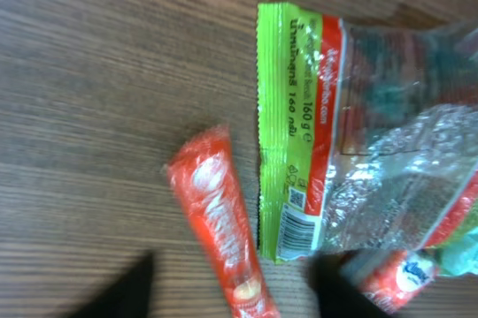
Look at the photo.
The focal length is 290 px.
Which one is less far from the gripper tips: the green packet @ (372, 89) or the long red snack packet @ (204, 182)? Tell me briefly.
The long red snack packet is nearer.
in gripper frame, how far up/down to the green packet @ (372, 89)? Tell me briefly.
It's 4.8 cm up in the gripper's frame.
